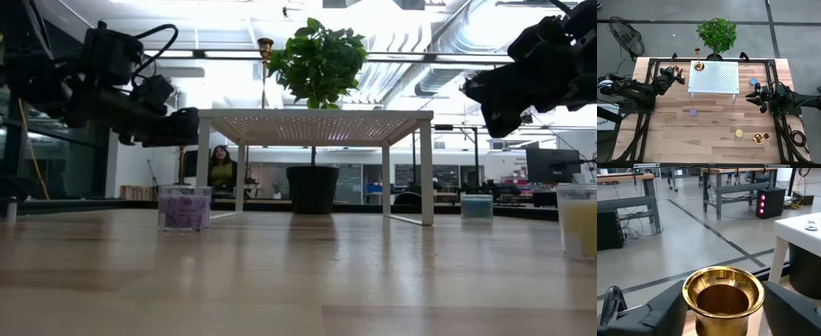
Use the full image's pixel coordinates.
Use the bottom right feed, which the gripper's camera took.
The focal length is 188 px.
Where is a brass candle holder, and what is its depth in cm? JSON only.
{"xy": [723, 298], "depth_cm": 10.1}
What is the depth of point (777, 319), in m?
0.088
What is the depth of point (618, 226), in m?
2.408
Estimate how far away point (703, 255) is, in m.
2.434
